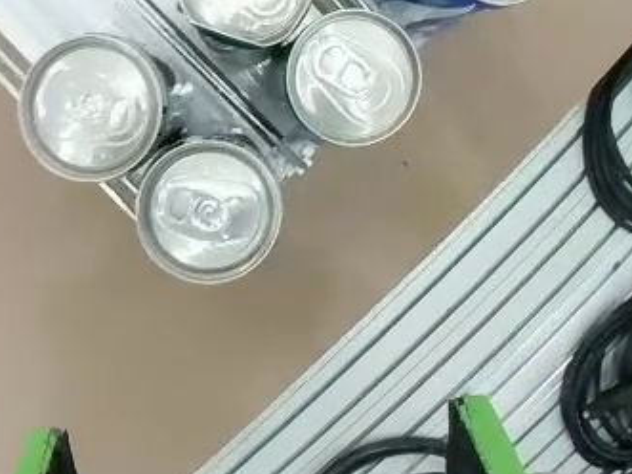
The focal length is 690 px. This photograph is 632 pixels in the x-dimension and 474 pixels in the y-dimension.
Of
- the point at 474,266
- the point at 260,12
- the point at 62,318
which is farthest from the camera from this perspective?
the point at 474,266

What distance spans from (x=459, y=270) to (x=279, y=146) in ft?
0.820

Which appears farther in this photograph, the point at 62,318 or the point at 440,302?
the point at 440,302

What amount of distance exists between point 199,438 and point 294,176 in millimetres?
177

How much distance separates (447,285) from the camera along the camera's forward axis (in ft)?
1.903

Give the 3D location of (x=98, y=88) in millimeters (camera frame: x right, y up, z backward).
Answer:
(-78, 53, -238)

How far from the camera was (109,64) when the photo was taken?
0.237m

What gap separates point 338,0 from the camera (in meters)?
0.376

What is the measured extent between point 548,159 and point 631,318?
172 millimetres

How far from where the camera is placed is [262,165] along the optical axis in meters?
0.252

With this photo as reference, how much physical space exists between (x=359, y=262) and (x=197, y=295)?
0.099 m

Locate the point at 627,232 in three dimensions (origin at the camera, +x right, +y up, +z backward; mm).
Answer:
(286, 3, -595)

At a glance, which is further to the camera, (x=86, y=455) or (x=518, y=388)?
(x=518, y=388)

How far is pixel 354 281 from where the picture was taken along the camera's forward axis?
0.419 metres

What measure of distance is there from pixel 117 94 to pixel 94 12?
0.150 metres

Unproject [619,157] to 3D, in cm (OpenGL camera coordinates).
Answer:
(26.7, 6.8, -56.7)

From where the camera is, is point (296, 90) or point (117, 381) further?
point (117, 381)

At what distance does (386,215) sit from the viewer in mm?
413

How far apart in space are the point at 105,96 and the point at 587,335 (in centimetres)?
51.7

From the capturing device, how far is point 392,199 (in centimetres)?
41.2

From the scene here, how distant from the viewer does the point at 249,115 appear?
0.381 meters

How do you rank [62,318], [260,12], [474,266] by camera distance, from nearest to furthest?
[260,12], [62,318], [474,266]

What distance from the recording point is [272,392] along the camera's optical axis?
42.7cm
